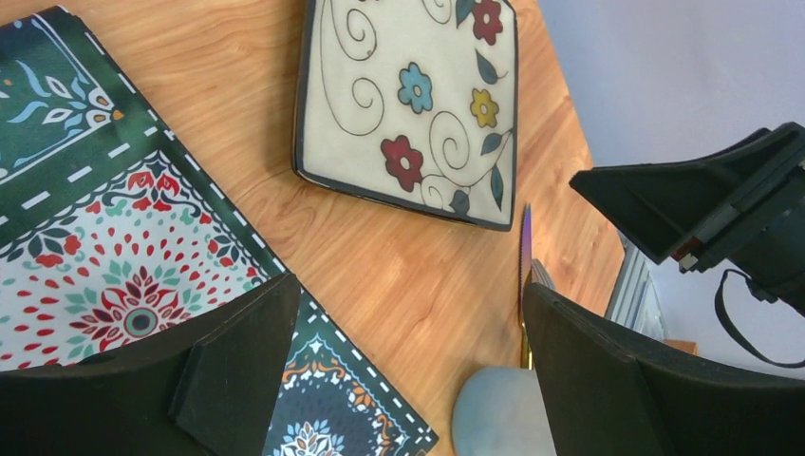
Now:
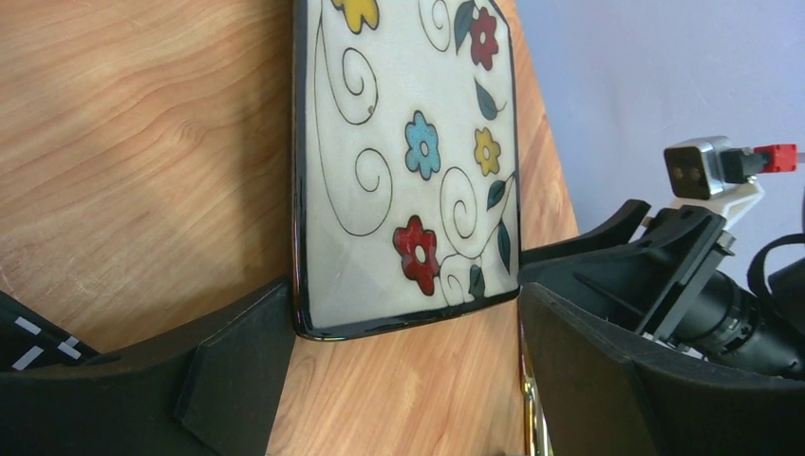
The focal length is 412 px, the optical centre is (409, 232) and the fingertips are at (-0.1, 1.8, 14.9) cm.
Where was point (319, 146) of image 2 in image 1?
[321, 66]
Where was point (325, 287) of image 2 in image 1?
[316, 150]
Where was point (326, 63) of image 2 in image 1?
[332, 14]
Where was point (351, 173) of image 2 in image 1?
[348, 90]
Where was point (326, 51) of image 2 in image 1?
[332, 7]
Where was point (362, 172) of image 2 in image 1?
[357, 92]
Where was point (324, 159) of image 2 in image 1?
[324, 74]
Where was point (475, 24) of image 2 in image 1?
[477, 6]
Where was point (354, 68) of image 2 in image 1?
[357, 23]
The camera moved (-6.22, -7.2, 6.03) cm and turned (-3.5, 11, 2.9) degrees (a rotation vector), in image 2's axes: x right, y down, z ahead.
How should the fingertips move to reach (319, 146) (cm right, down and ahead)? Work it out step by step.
Match in image 1: (321, 66)
Lens distortion: small
With the camera's turn undone = (321, 66) rotated by (3.5, -11, -2.9) degrees = (220, 31)
Shift in y = 31 - 146 = -115 px
Pixels from centre = 31 - 232 = -201 px
Depth = (focal length * move down - pixels from centre * move ahead) / shift = (412 * (-7.2) - (-201) * 6.03) / (-115) = (-2966.4 - (-1212.03)) / (-115) = -1754.37 / (-115) = 15.3 cm
Right of the camera = (x - centre x) * depth / focal length = (319 - 409) * 15.3 / 412 = -3.3 cm
Down from the camera = (y - centre y) * depth / focal length = (146 - 232) * 15.3 / 412 = -3.2 cm
Offset = (right, down, depth) - fingertips = (-3.3, -3.2, 15.3) - (-0.1, 1.8, 14.9) = (-3.2, -5.0, 0.4) cm
Would the fingertips close on that exact spot? no
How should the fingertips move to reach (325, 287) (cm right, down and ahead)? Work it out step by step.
Match in image 1: (316, 150)
Lens distortion: small
With the camera's turn undone = (316, 150) rotated by (3.5, -11, -2.9) degrees = (221, 124)
Shift in y = 124 - 287 = -163 px
Pixels from centre = 124 - 232 = -108 px
Depth = (focal length * move down - pixels from centre * move ahead) / shift = (412 * (-7.2) - (-108) * 6.03) / (-163) = (-2966.4 - (-651.24)) / (-163) = -2315.16 / (-163) = 14.2 cm
Right of the camera = (x - centre x) * depth / focal length = (325 - 409) * 14.2 / 412 = -2.9 cm
Down from the camera = (y - centre y) * depth / focal length = (287 - 232) * 14.2 / 412 = 1.9 cm
Offset = (right, down, depth) - fingertips = (-2.9, 1.9, 14.2) - (-0.1, 1.8, 14.9) = (-2.8, 0.1, -0.7) cm
Would the fingertips close on that exact spot? maybe
